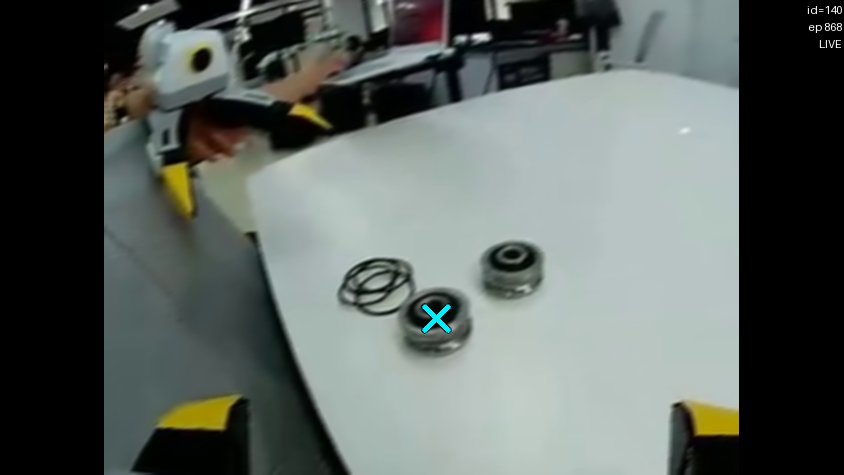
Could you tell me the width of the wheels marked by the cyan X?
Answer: 1.5 inches
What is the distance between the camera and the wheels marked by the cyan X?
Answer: 7.9 inches
